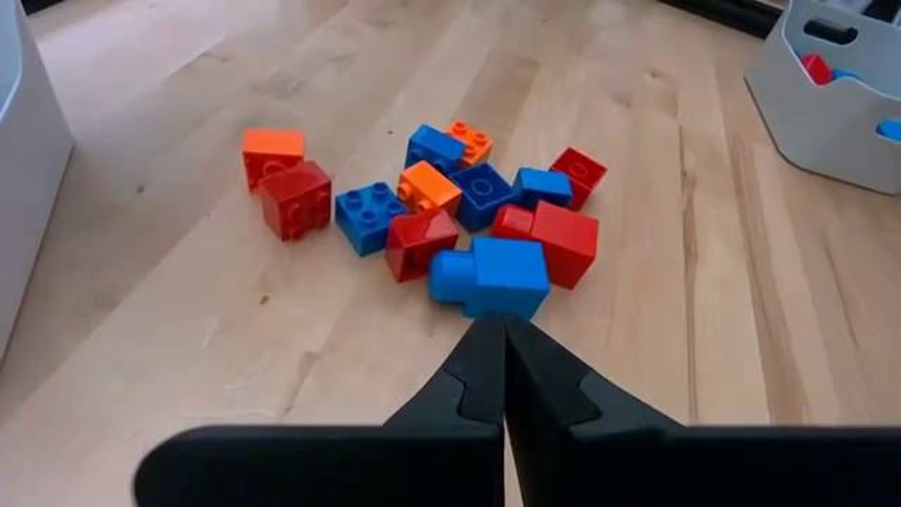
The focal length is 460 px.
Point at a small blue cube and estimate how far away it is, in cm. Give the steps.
Location: (368, 206)
Edges: (344, 233), (397, 199)
Size in the image = sqrt((397 - 344)^2 + (233 - 199)^2) = 63 px
Real size ≈ 3.5 cm
Distance = focal length * real size / size in the image = 460 * 3.5 / 63 = 25.6 cm
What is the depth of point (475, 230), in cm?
27.7
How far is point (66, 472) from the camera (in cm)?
16.5
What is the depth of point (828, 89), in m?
0.38
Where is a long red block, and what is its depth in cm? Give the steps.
Location: (555, 226)
Edges: (493, 224), (595, 258)
Size in the image = sqrt((595 - 493)^2 + (258 - 224)^2) = 108 px
Real size ≈ 5.9 cm
Distance = focal length * real size / size in the image = 460 * 5.9 / 108 = 25.1 cm
